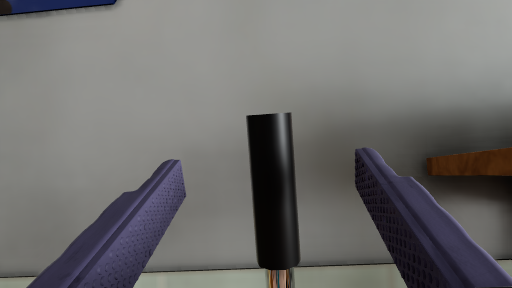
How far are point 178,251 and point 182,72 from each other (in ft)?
0.808

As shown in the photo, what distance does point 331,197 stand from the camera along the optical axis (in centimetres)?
46.2

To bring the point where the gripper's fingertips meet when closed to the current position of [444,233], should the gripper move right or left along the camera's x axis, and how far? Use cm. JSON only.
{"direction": "right", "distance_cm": 5.2}

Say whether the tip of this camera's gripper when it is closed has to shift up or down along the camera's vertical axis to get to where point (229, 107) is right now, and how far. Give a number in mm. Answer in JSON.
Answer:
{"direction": "up", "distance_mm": 67}

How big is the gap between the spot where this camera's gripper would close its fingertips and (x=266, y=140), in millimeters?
23

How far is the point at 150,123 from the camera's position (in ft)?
1.617

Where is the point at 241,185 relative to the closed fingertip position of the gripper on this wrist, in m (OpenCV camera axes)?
(-0.026, 0.039, 0.266)

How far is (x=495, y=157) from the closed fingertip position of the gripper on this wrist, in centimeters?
21.2

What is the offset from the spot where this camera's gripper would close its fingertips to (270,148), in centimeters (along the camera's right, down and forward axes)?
(0.2, -1.4, 1.2)

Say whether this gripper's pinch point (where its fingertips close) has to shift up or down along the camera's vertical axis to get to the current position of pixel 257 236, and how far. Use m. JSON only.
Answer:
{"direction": "down", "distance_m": 0.044}

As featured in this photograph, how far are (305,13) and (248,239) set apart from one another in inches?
12.51

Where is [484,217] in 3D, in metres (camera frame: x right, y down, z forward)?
(0.288, 0.093, 0.443)

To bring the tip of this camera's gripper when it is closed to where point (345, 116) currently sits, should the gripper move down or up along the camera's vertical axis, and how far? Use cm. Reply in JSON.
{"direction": "up", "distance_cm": 5.4}

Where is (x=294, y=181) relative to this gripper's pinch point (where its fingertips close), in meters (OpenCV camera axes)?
(0.018, 0.008, 0.024)

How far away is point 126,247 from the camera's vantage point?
0.430 feet

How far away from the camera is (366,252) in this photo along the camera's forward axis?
0.452 meters

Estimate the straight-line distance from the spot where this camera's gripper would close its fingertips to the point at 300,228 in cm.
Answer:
27.6

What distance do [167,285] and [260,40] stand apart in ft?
1.160

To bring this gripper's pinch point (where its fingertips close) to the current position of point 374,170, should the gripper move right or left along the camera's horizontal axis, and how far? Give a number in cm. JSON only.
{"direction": "right", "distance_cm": 4.9}

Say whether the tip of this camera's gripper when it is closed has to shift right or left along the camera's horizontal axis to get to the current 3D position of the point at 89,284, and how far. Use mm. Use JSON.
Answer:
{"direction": "left", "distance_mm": 57}
